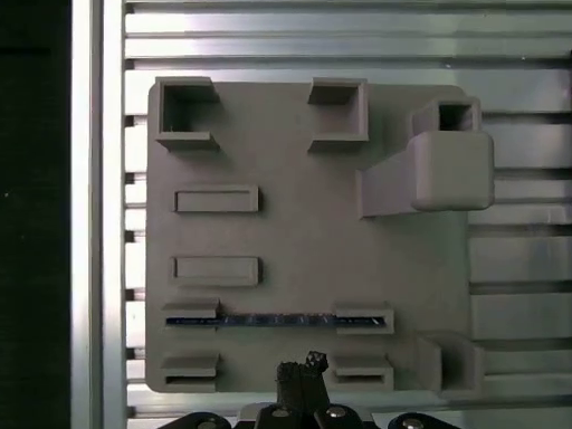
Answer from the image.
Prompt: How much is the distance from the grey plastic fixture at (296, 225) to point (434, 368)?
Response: About 12.1 centimetres

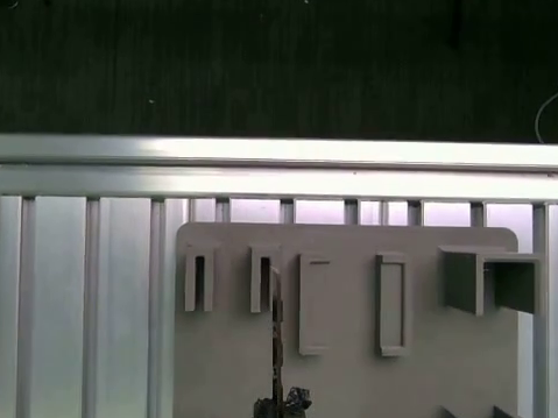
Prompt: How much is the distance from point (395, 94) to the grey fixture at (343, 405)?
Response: About 98.0 centimetres

